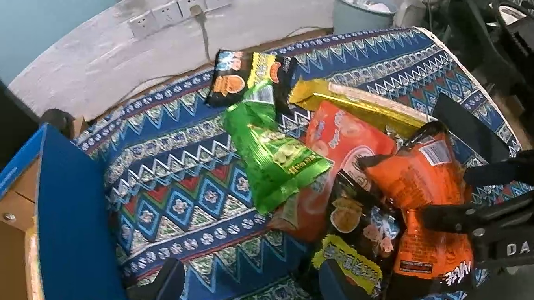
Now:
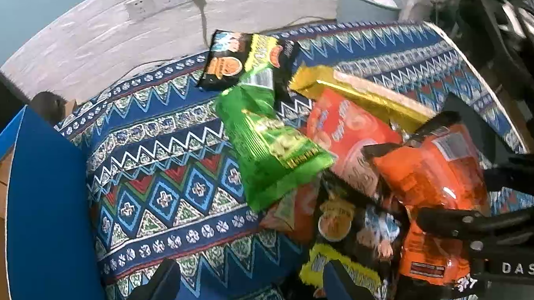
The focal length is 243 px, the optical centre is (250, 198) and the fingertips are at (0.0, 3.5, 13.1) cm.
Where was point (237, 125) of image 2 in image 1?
[243, 138]
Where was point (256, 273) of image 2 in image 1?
[266, 270]
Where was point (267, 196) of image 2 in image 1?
[273, 200]
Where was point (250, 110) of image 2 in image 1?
[254, 124]
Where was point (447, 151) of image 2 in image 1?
[432, 157]
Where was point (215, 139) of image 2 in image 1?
[224, 151]
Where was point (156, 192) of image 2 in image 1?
[172, 201]
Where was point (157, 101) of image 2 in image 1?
[168, 118]
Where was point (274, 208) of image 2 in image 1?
[279, 210]
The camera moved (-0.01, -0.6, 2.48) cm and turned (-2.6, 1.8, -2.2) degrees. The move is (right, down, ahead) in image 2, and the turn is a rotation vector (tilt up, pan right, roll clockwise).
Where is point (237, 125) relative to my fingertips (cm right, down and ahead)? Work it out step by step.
Match in image 1: (243, 138)
Lens distortion: small
Without the rotation = (243, 138) rotated by (2.6, -1.8, 2.2) degrees = (238, 126)
Parallax in x = 238 - 237 = 1 px, too small to triangulate
Depth ≈ 18.9 cm
Right of the camera ≈ -1.0 cm
Down from the camera ≈ -5.9 cm
Offset = (right, down, depth) - fingertips = (-1.0, -5.9, 18.9) - (0.0, 3.5, 13.1) = (-1.0, -9.4, 5.8) cm
Would the fingertips close on that exact spot? no
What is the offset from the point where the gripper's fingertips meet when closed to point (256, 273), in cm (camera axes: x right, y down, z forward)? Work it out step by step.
Match in image 1: (266, 270)
Lens distortion: small
Without the rotation = (266, 270) rotated by (2.6, -1.8, 2.2) degrees = (256, 258)
Parallax in y = 258 - 273 = -15 px
Pixels from centre = 258 - 198 = 60 px
Depth = (focal length * move down - pixels from centre * move ahead) / parallax = (243 * (-0.6) - 60 * 2.48) / (-15) = (-145.8 - 148.8) / (-15) = -294.6 / (-15) = 19.6 cm
Right of the camera ≈ 0.6 cm
Down from the camera ≈ 6.3 cm
Offset = (right, down, depth) - fingertips = (0.6, 6.3, 19.6) - (0.0, 3.5, 13.1) = (0.6, 2.8, 6.5) cm
Would the fingertips close on that exact spot? no
